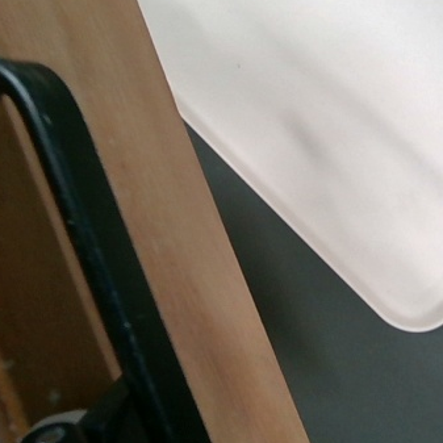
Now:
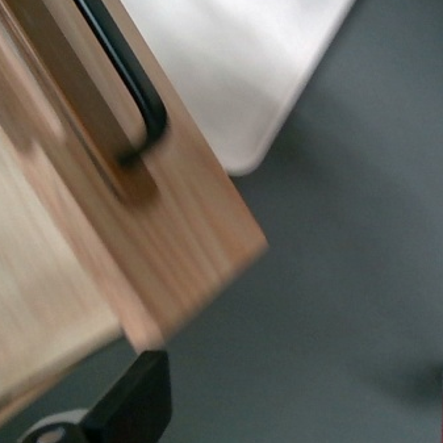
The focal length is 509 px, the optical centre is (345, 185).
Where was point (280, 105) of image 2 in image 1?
out of view
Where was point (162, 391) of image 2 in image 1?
on the gripper
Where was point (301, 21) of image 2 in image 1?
out of view
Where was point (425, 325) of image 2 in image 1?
out of view
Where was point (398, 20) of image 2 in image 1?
out of view
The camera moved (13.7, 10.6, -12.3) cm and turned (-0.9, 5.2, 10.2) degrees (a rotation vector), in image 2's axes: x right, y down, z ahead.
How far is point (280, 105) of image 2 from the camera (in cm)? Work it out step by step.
Same point in image 1: out of view, so can't triangulate
Estimated depth ≈ 48.6 cm
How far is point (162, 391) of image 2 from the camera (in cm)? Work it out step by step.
Same point in image 1: it moves with the camera, so can't triangulate
Estimated depth ≈ 13.7 cm
